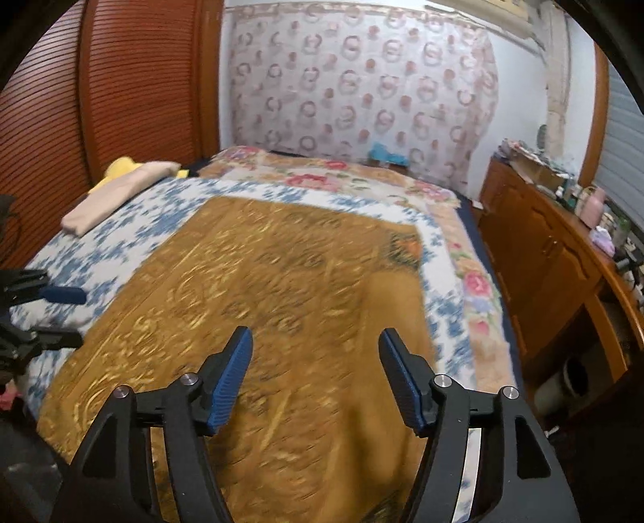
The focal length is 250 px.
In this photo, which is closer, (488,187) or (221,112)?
(488,187)

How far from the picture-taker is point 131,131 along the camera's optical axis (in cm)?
72.2

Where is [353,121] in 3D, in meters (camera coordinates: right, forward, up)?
(0.297, 1.747, 1.174)

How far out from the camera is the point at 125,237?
28.2cm

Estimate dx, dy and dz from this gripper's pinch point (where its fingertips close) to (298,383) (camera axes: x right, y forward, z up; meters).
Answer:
(-0.013, 0.020, -0.040)

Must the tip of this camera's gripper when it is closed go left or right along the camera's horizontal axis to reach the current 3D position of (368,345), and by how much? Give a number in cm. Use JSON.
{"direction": "right", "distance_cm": 3.5}

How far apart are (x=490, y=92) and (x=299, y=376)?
222.8 centimetres

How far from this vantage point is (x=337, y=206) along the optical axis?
36.8 cm

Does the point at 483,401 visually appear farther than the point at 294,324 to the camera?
No

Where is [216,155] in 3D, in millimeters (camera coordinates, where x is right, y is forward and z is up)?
(-613, 1317, 679)

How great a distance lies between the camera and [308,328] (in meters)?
0.187

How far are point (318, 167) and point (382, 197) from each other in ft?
1.406

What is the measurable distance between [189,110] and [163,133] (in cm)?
23.4

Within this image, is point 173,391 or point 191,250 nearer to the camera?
point 173,391

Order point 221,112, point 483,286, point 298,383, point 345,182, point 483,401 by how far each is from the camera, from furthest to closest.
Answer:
point 221,112 > point 345,182 > point 483,286 > point 298,383 > point 483,401

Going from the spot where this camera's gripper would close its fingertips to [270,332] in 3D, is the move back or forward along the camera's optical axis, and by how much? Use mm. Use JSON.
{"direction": "forward", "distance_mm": 54}

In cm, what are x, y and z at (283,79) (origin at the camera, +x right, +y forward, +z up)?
(-28.1, 163.0, 156.7)

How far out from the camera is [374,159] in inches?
68.57

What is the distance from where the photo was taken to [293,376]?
15.4 centimetres

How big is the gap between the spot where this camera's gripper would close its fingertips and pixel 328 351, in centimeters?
4.6

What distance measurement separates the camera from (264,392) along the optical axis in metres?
0.141

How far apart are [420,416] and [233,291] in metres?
0.186

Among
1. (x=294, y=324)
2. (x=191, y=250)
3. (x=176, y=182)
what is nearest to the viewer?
(x=294, y=324)

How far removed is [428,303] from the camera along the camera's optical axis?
231 mm

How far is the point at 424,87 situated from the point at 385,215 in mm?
1803

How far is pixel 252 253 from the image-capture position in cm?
25.2

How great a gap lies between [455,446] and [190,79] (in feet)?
5.050
